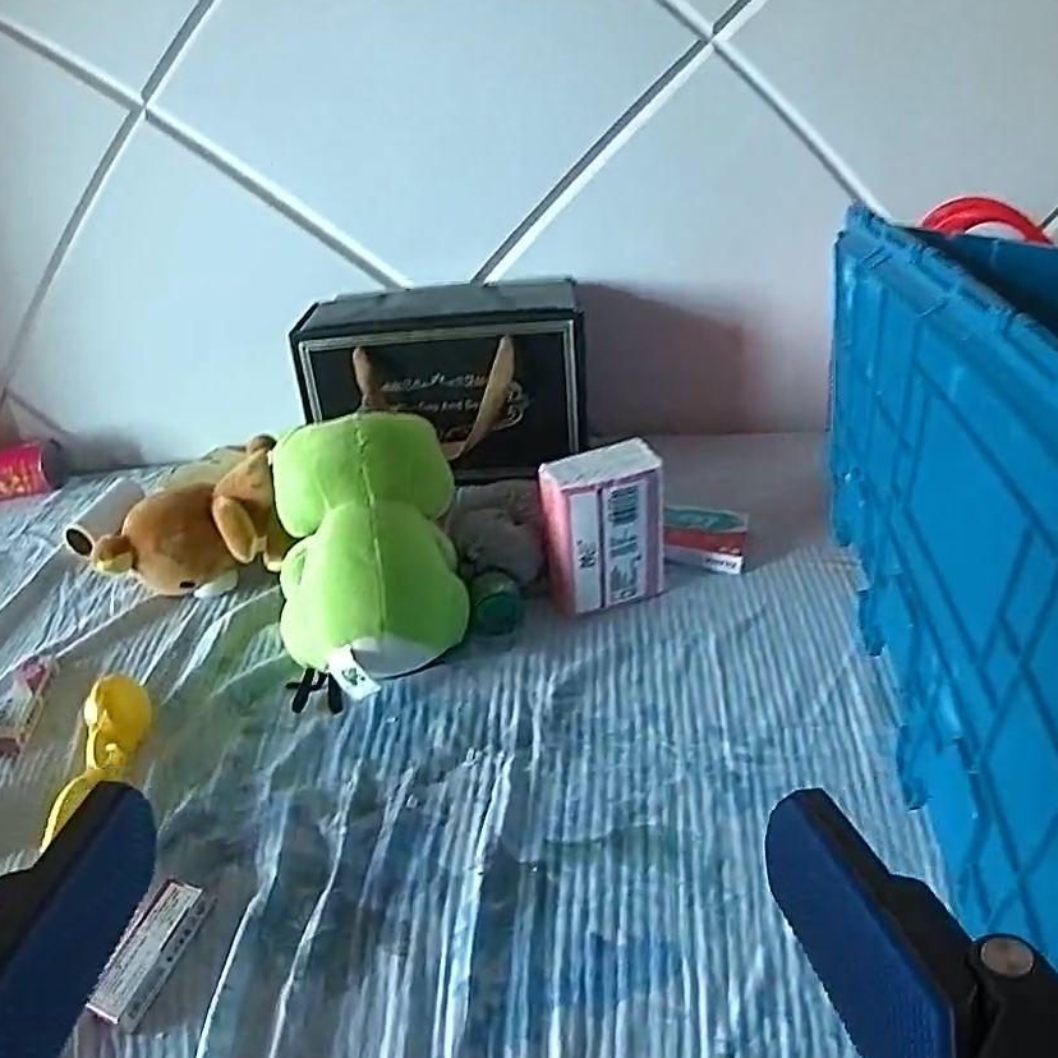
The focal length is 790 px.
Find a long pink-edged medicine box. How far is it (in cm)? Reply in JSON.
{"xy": [599, 498], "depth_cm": 55.9}
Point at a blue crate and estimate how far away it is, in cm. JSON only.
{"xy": [1054, 493], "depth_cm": 20.6}
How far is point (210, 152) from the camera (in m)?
0.731
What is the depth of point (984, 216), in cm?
56.3
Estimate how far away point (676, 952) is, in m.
0.374
